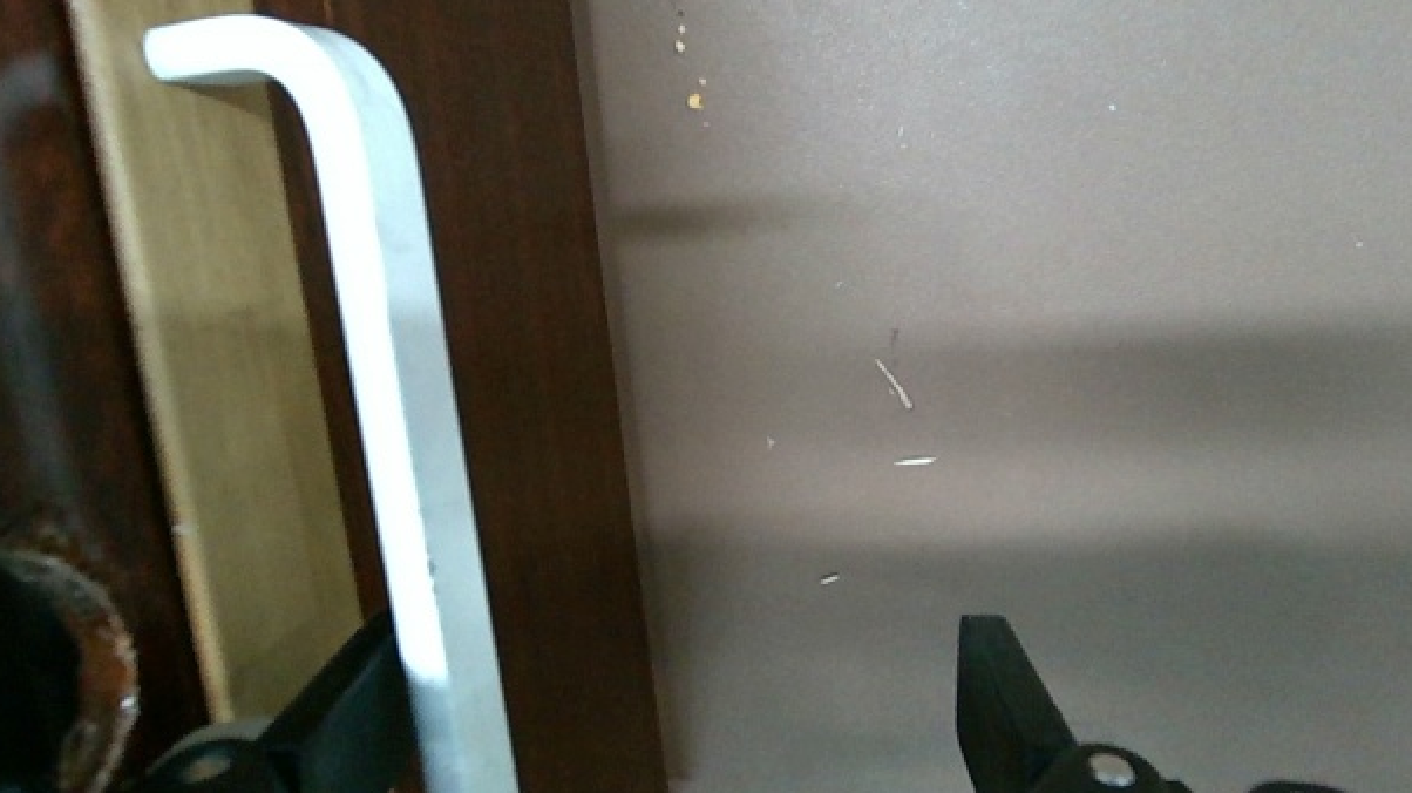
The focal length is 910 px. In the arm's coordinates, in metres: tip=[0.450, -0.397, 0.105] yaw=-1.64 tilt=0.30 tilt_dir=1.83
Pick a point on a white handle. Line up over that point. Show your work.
White handle: pixel (338, 87)
Where the gripper would land: (823, 433)
Error right in the image ≈ -0.033 m
Error up in the image ≈ 0.097 m
Image right, in the arm's axes = (cos(yaw), sin(yaw)) = (cos(-1.64), sin(-1.64)) = (-0.069, -0.998)
Image up, in the arm's axes = (-sin(yaw), cos(yaw)) = (0.998, -0.069)
Move = error right × image right + error up × image up = -0.033 × (-0.069, -0.998) + 0.097 × (0.998, -0.069) = (0.099, 0.026) m
Target = tip + move = (0.450, -0.397) + (0.099, 0.026) = (0.549, -0.371) m
Distance to move = √(0.099² + 0.026²) = 0.102 m
Lined up before moving (within 0.02 m)? 0.102 ≥ 0.02, so no
